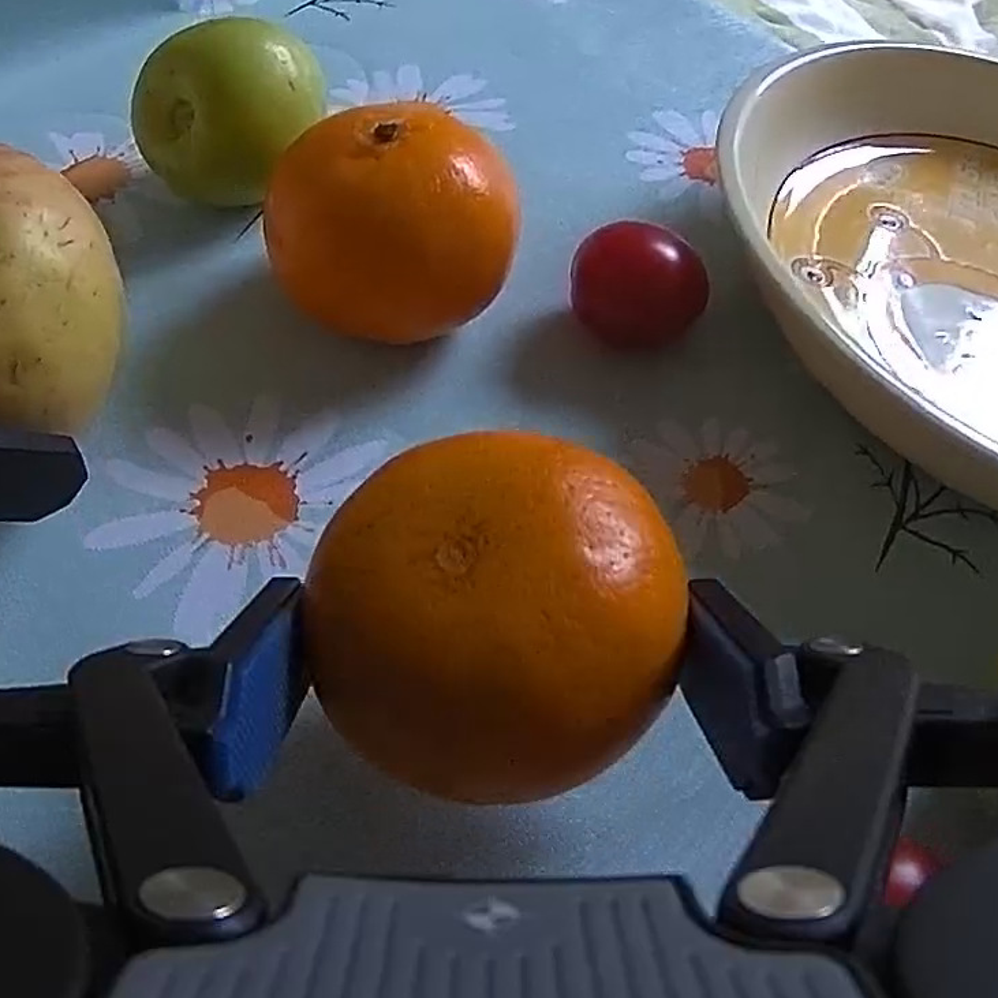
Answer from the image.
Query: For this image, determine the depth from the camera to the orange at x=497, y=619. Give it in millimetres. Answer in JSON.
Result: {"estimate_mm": 116}
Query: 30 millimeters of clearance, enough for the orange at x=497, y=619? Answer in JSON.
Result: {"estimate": false}
